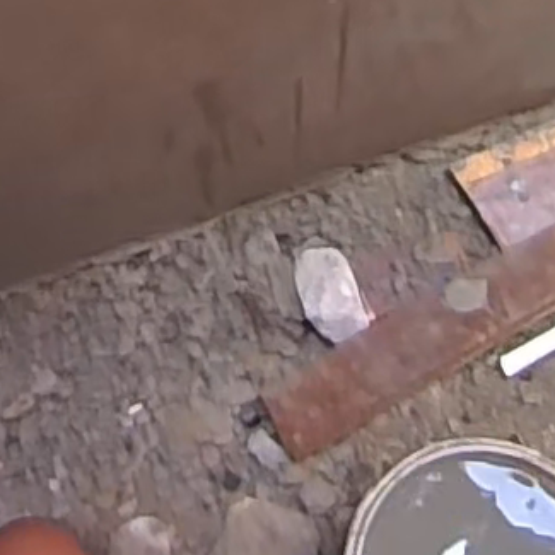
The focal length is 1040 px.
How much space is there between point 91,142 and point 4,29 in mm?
173

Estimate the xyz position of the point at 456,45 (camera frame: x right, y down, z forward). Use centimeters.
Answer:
(12.9, -16.8, 74.8)

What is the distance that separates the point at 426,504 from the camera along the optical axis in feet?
2.378

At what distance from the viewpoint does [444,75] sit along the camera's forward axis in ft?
2.594

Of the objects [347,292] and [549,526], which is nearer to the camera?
[549,526]

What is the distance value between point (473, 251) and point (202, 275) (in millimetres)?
239

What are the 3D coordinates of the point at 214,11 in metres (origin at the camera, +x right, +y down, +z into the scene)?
(-0.036, -0.152, 0.580)

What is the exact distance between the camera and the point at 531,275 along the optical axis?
2.804 feet

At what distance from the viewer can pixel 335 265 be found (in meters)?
0.873

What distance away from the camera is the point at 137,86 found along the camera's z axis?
628 millimetres

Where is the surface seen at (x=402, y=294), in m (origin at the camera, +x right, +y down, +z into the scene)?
(0.106, 0.014, 0.900)

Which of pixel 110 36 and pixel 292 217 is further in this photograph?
pixel 292 217

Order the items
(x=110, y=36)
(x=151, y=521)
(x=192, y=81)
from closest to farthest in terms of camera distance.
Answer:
(x=110, y=36), (x=192, y=81), (x=151, y=521)

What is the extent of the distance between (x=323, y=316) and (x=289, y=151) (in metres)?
0.142

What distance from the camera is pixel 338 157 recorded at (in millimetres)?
901

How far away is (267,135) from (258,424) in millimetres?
249

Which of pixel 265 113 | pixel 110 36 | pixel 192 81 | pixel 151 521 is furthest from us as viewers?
pixel 151 521

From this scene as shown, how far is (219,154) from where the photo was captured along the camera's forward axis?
78.4cm

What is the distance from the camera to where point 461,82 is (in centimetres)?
81.1

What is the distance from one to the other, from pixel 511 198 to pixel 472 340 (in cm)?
15.1

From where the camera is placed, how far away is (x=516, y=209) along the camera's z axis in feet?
3.034

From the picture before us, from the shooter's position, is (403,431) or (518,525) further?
(403,431)

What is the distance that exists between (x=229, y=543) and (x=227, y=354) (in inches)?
6.07
